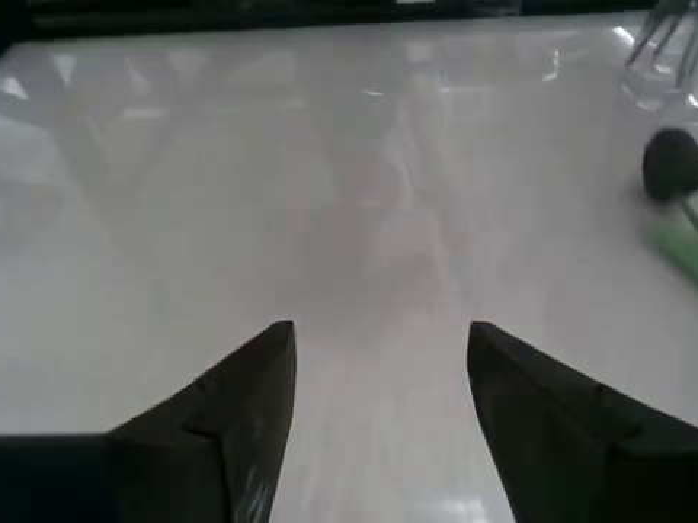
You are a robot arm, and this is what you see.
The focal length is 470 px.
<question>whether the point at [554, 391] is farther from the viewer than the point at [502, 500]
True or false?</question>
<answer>false</answer>
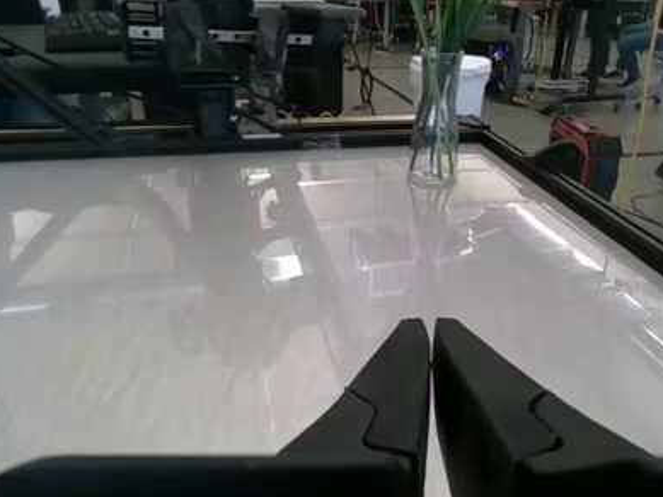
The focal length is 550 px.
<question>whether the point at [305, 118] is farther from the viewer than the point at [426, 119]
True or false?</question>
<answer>true</answer>
